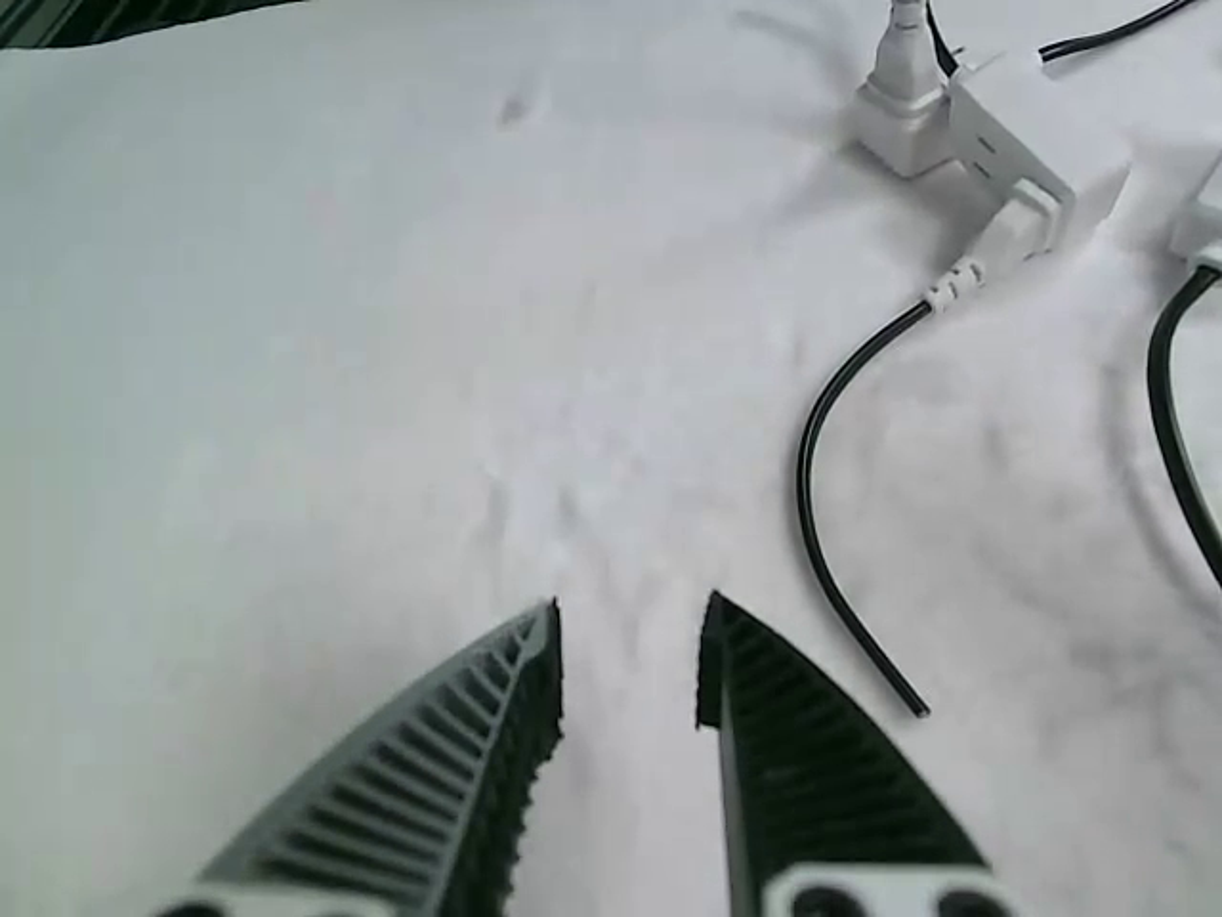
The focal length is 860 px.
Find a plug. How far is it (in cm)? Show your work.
Pixel: (902, 96)
Edges: (857, 92), (943, 85)
Size in the image = √((943 − 857)² + (92 − 85)²) = 86 px
Physical size ≈ 2.6 cm
Distance from the camera = focal length × physical size / size in the image = 860 × 2.6 / 86 = 26.0 cm
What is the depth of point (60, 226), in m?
0.378
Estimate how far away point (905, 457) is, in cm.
21.8
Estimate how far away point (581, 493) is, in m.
0.235
